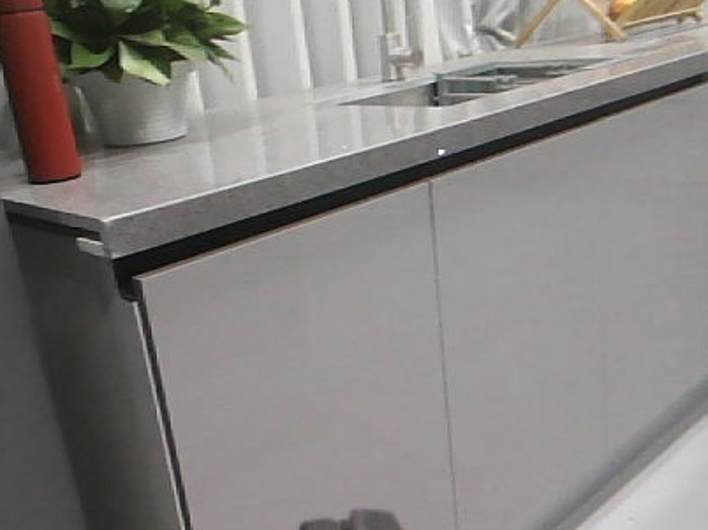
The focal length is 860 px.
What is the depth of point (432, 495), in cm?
134.1
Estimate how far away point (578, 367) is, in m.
1.653
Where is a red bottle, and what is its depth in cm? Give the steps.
Pixel: (32, 80)
Endpoints: (7, 88), (60, 76)
Size in pixels = sqrt((60 - 7)^2 + (88 - 76)^2) = 54 px
True size: about 6.6 cm
Distance from the camera = focal length * true size / size in pixels = 860 * 6.6 / 54 = 105.1 cm
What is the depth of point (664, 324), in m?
1.926
